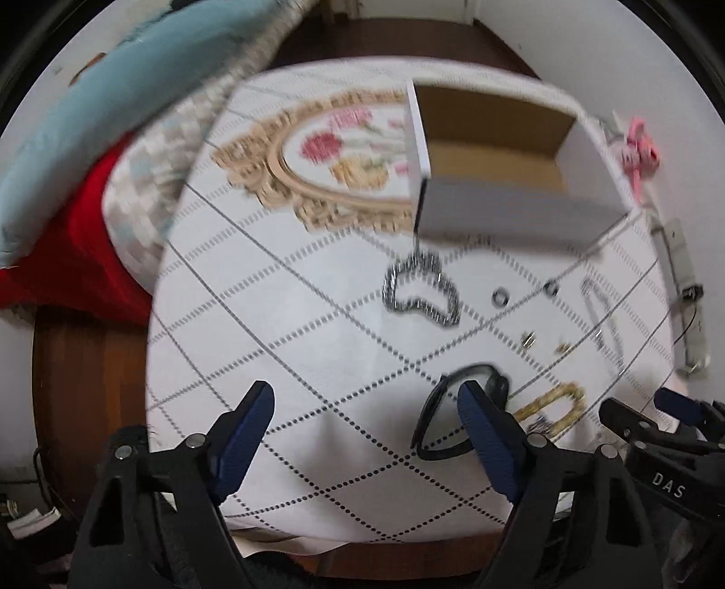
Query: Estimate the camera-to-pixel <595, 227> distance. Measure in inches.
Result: about 6.6 in
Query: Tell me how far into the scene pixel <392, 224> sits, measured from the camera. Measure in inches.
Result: about 8.6 in
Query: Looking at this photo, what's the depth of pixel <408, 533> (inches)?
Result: about 6.1 in
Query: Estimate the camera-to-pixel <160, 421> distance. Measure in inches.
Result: about 7.3 in
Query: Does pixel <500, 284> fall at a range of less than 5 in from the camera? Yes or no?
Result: no
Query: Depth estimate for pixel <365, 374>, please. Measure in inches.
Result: about 7.5 in
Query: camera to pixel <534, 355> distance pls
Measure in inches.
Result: about 7.3 in
